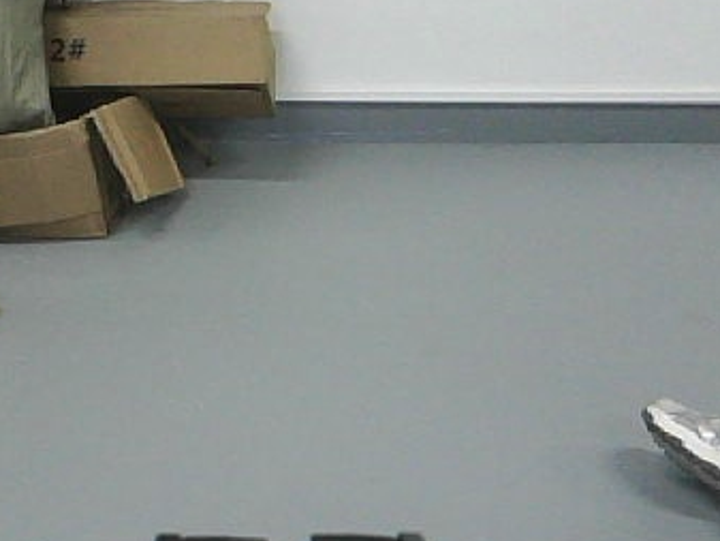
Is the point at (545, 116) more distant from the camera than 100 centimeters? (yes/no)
yes
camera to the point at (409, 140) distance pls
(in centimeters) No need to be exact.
266 centimeters
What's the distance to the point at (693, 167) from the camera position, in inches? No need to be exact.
100 inches
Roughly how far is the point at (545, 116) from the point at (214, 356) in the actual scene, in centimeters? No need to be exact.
119 centimeters
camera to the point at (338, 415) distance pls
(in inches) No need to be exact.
65 inches
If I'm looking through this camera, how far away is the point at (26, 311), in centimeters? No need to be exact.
193 centimeters
